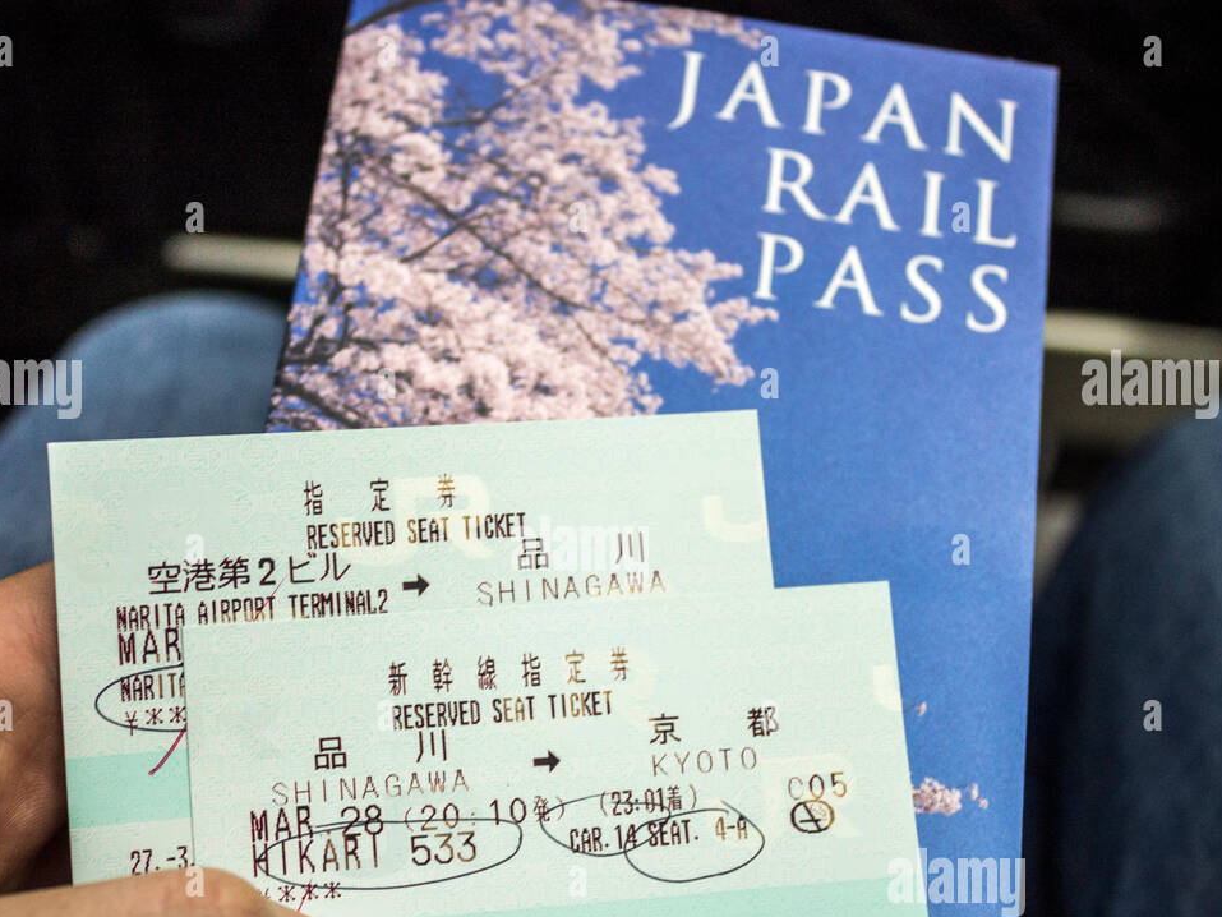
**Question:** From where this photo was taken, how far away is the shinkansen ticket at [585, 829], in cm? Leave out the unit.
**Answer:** 15.7

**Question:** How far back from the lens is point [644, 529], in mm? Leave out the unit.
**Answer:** 162

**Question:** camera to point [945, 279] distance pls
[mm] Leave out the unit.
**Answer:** 179

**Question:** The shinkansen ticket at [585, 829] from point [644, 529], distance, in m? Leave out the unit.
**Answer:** 0.036

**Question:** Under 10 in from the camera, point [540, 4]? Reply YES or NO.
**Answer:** YES

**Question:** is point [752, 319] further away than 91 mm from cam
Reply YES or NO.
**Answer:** YES

